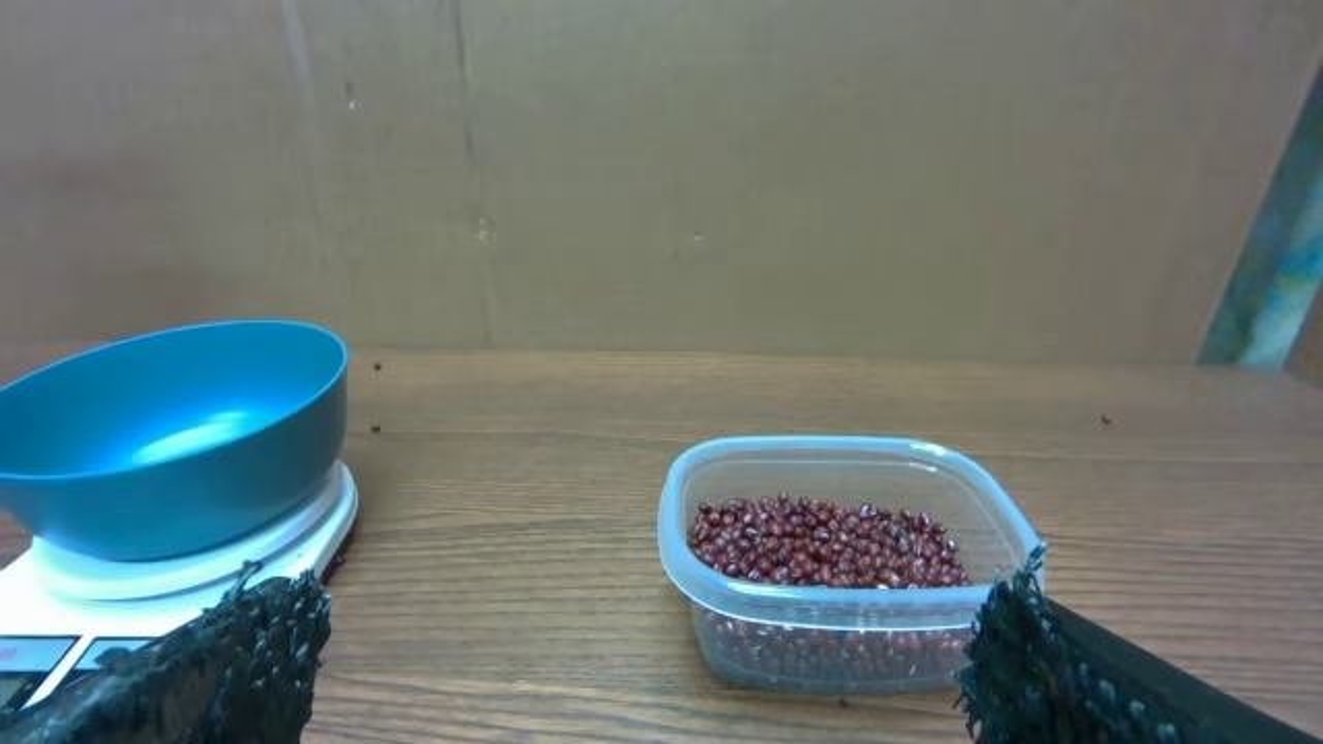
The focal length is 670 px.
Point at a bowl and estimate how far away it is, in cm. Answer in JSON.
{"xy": [811, 639], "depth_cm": 26.0}
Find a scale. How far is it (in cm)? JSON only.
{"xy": [85, 606], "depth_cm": 30.6}
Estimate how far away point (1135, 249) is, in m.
0.57
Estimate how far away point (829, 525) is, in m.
0.33
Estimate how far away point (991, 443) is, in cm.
48.5
